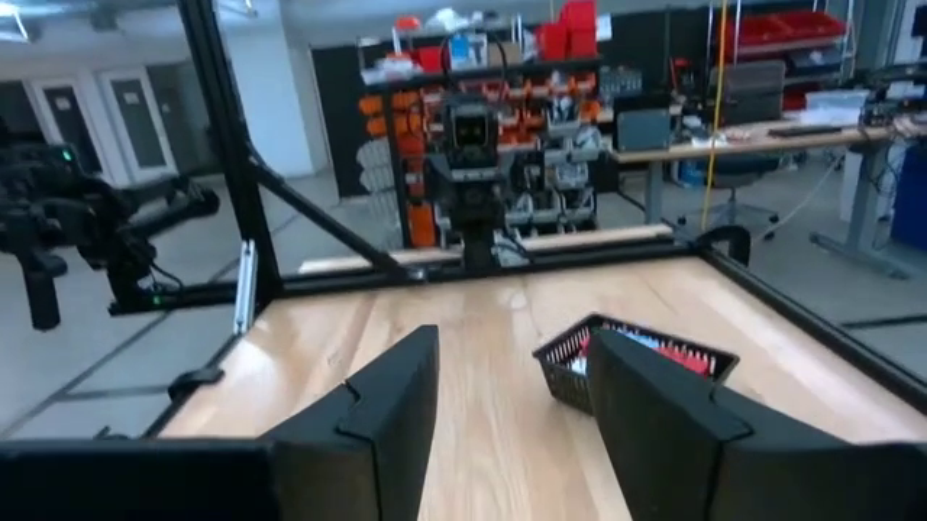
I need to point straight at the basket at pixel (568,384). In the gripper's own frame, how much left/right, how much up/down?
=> Right by 90 mm, down by 215 mm.
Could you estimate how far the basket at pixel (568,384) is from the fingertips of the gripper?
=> Approximately 372 mm.
